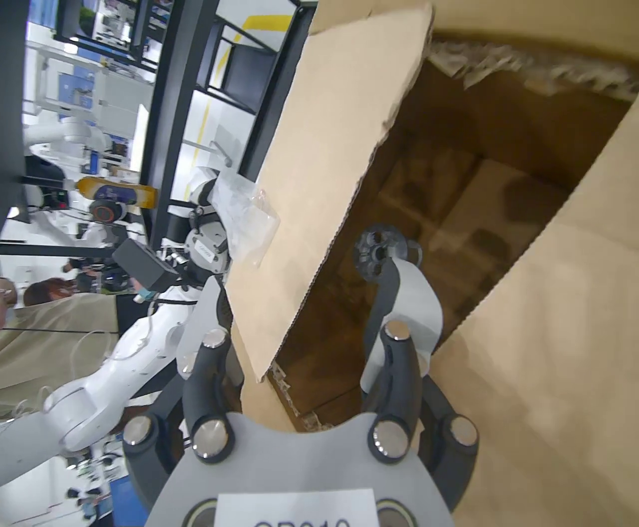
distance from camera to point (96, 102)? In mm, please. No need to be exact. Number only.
2561
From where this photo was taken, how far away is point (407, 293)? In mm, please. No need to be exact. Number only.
91
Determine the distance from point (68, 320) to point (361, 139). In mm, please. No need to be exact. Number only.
859
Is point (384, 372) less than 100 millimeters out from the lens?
Yep
